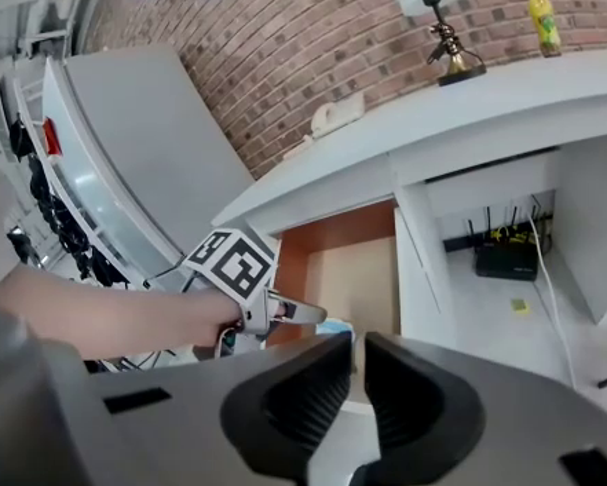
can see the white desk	1.
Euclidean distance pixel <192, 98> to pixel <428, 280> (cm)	110
